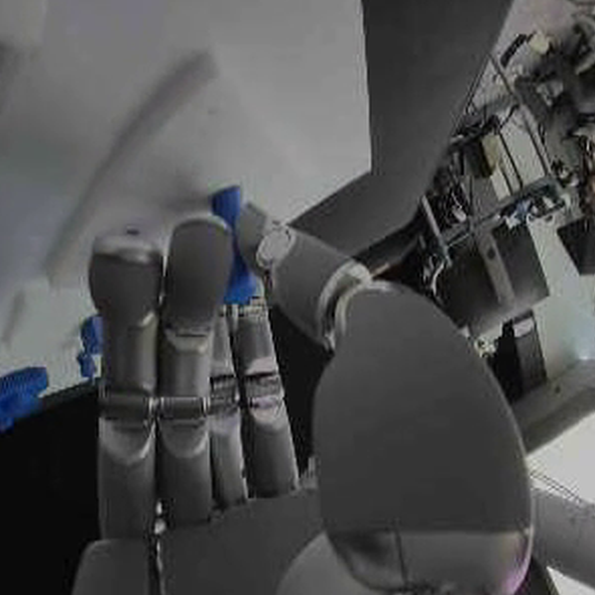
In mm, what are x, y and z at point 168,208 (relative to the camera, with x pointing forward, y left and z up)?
(116, 60, 34)

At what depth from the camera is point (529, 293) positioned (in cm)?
93.3

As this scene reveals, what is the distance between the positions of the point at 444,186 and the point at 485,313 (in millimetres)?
506

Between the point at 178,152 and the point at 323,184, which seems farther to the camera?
the point at 323,184

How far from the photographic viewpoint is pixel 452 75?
0.133 metres

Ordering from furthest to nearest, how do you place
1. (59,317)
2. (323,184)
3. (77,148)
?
1. (323,184)
2. (59,317)
3. (77,148)

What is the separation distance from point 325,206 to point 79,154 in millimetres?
204

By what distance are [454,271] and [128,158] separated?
129.7 cm

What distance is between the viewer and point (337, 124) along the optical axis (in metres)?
0.135

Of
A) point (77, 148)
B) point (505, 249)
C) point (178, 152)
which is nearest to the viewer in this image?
point (77, 148)

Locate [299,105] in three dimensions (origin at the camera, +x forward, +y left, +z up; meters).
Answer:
(0.110, -0.001, 0.069)

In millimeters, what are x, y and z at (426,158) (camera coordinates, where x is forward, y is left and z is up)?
(248, -132, 117)

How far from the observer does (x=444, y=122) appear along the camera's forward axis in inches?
7.46

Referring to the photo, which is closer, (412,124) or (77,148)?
(77,148)

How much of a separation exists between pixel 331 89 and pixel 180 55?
2.74 inches

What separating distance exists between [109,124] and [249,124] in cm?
5.3

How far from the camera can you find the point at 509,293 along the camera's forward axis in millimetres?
932

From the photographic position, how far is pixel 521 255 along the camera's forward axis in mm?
929

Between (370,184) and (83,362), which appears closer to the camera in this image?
(83,362)

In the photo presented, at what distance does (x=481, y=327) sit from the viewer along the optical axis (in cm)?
106.3

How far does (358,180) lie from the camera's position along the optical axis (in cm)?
22.5

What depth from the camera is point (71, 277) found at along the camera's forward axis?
0.109m

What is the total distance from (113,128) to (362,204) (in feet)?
0.856
